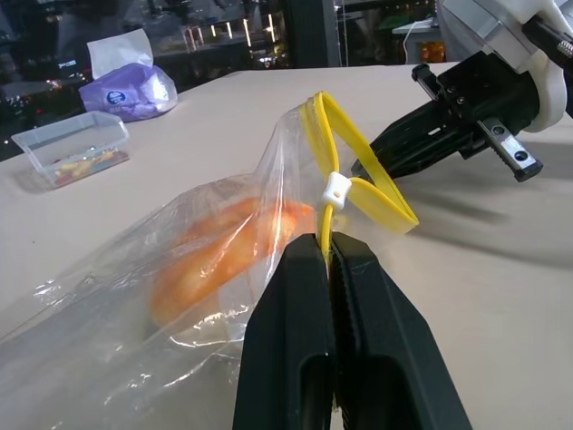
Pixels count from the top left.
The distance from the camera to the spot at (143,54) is 0.56 m.
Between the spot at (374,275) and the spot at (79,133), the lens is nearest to the spot at (374,275).
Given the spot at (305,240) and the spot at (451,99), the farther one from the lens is the spot at (451,99).
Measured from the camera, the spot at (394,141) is 0.21 m away.
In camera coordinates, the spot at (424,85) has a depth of 0.22 m.
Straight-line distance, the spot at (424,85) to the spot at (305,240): 0.18 m.
